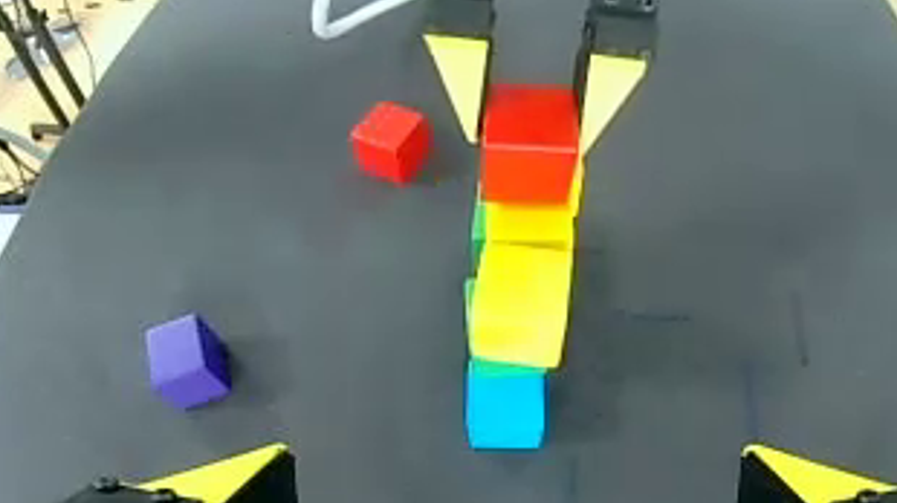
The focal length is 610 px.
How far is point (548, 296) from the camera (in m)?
0.195
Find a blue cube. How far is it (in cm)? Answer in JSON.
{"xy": [504, 400], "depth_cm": 23.4}
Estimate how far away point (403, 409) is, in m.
0.261
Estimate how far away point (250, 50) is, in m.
0.406
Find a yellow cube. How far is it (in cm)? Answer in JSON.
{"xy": [525, 278], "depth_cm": 19.8}
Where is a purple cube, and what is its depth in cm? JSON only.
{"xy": [189, 371], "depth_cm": 23.2}
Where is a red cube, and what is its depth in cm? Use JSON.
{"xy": [394, 134], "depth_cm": 31.6}
